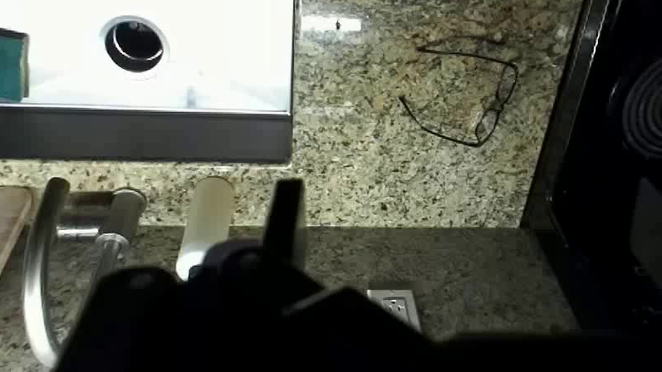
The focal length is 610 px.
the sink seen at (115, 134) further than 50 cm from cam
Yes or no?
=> Yes
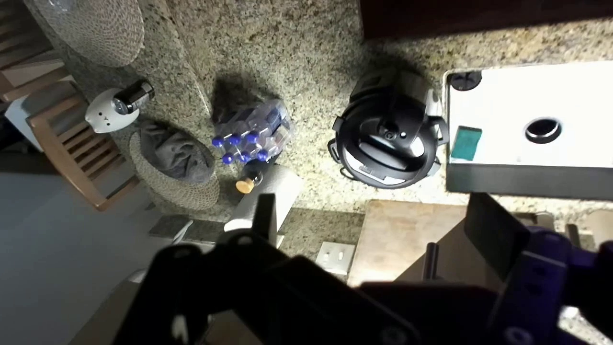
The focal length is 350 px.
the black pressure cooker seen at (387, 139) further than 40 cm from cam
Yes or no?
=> Yes
